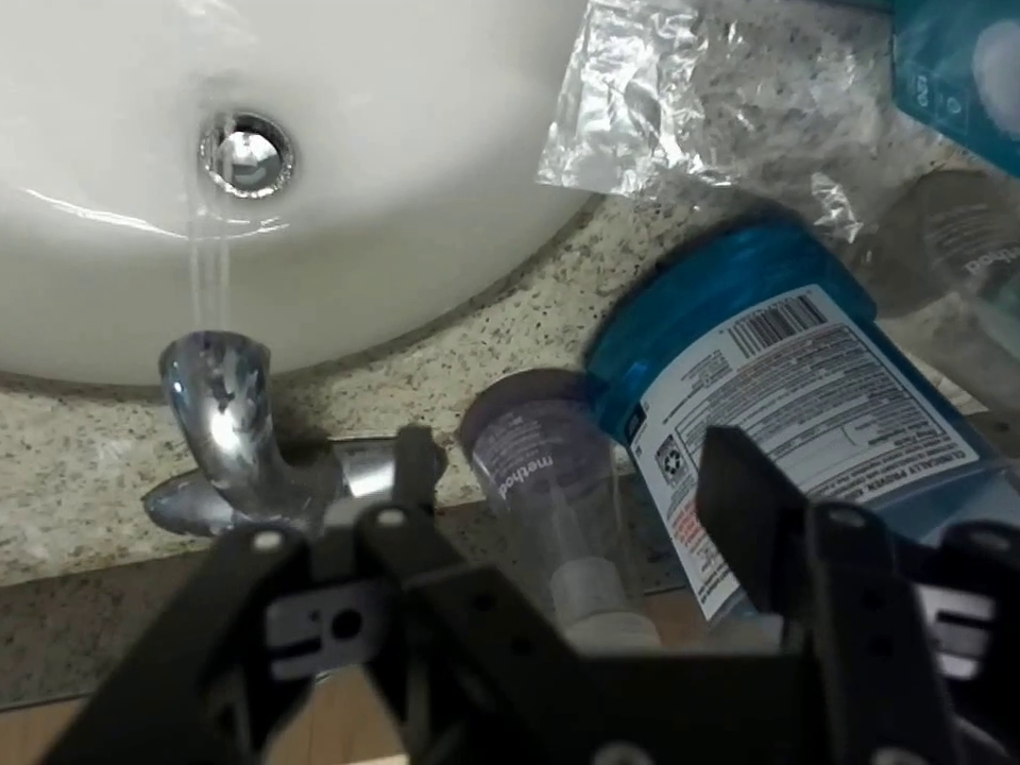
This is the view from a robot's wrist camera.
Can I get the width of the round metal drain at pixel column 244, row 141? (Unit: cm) 5.0 centimetres
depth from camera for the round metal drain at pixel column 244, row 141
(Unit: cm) 42.1 centimetres
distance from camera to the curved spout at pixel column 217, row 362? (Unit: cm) 28.8 centimetres
